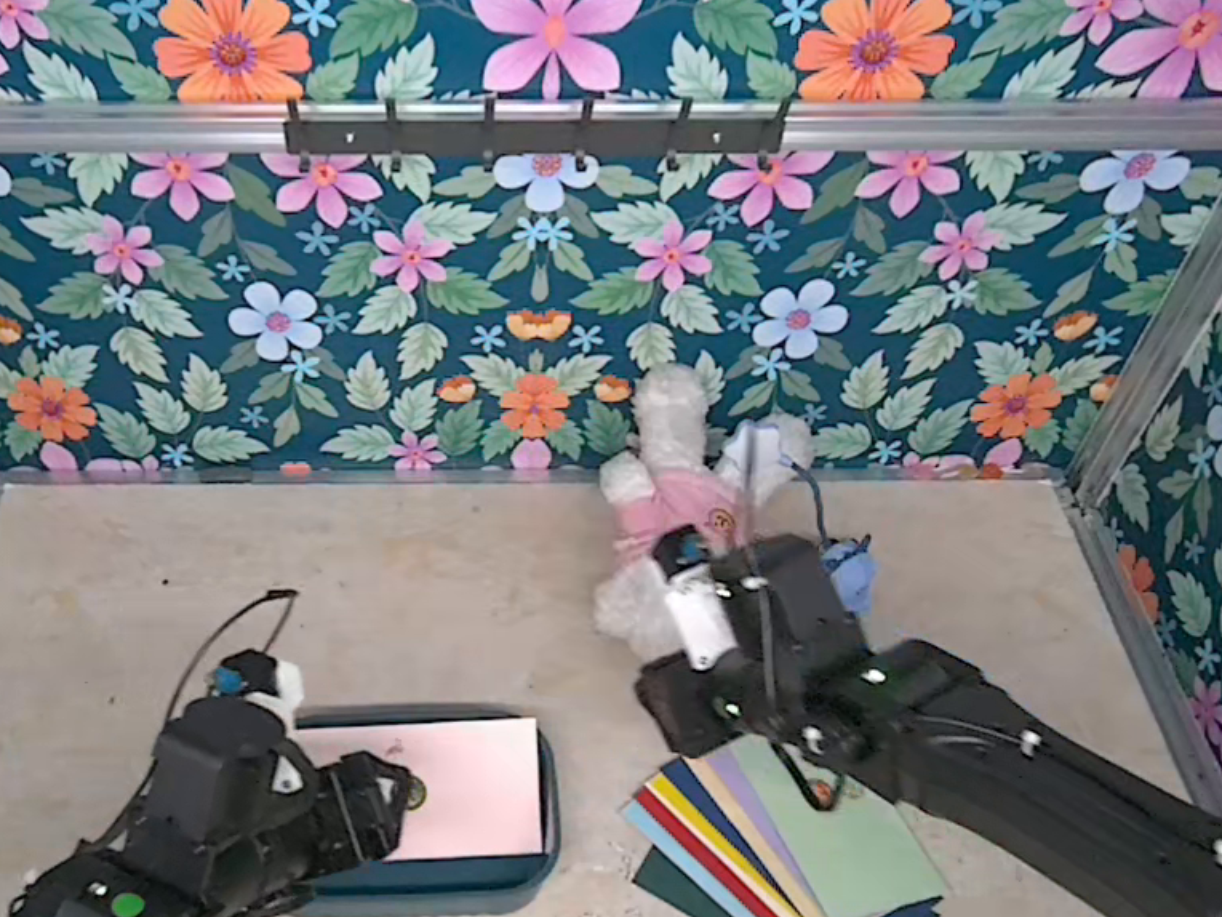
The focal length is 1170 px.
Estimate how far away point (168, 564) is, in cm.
115.3
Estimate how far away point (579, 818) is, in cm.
99.0
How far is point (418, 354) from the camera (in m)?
1.150
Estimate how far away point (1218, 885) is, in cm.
47.8
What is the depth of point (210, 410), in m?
1.198
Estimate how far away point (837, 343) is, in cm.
114.0
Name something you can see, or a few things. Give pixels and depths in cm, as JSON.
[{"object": "red envelope", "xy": [654, 805], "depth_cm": 97.9}]
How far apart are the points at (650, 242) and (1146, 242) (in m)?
0.446
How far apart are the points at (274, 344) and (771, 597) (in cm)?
63.7
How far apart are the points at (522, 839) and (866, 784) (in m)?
0.374
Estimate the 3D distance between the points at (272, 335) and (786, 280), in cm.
48.8
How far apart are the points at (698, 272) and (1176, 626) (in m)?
0.578
